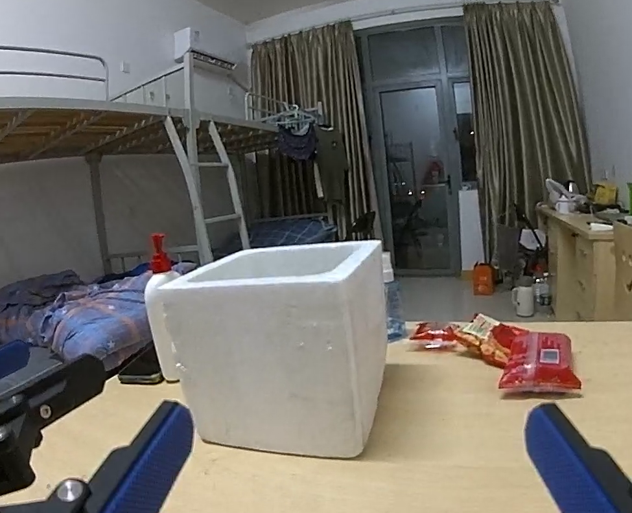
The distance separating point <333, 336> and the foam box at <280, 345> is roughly 4.4 centimeters.
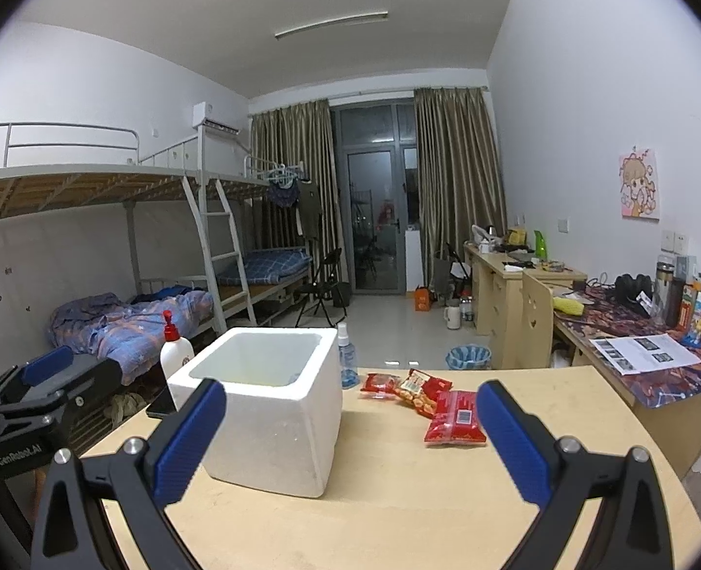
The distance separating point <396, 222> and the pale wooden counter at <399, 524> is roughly 377.3 centimeters.
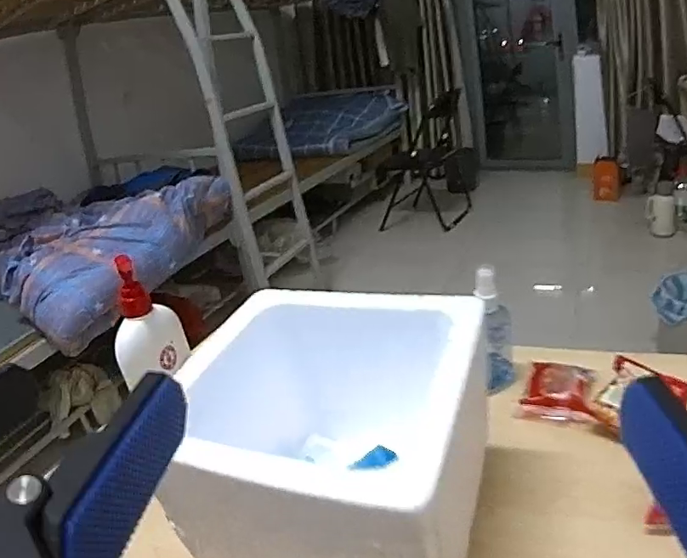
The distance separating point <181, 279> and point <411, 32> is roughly 229.4 centimeters.
